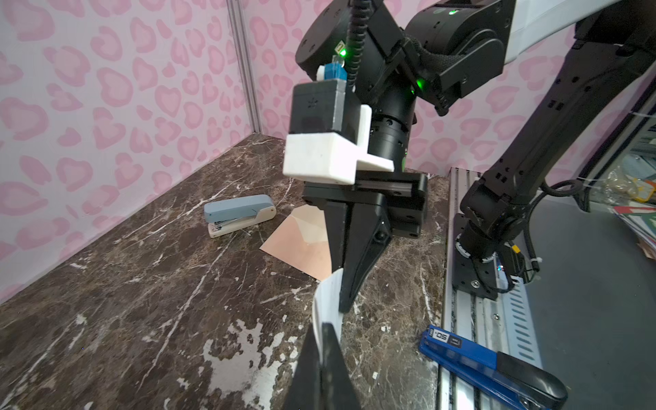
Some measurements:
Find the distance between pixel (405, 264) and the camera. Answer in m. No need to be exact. roughly 0.46m
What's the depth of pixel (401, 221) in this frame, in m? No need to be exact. roughly 0.20m
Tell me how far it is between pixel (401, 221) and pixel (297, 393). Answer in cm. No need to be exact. roughly 16cm
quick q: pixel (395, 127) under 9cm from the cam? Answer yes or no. no
